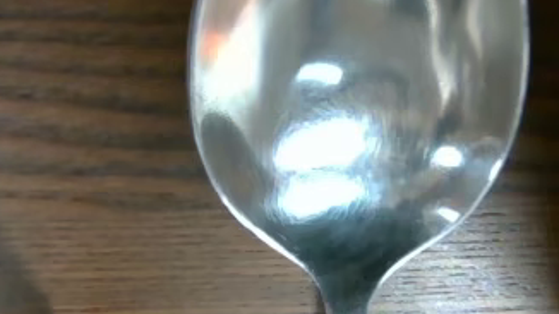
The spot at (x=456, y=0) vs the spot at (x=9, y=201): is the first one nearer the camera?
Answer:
Yes.
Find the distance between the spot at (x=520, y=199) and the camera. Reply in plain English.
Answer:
The spot at (x=520, y=199) appears at a camera distance of 8.5 cm.
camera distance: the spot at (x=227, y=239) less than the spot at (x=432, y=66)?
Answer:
No.
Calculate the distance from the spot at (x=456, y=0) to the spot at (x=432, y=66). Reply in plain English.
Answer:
The direct distance between the spot at (x=456, y=0) and the spot at (x=432, y=66) works out to 0.8 cm.
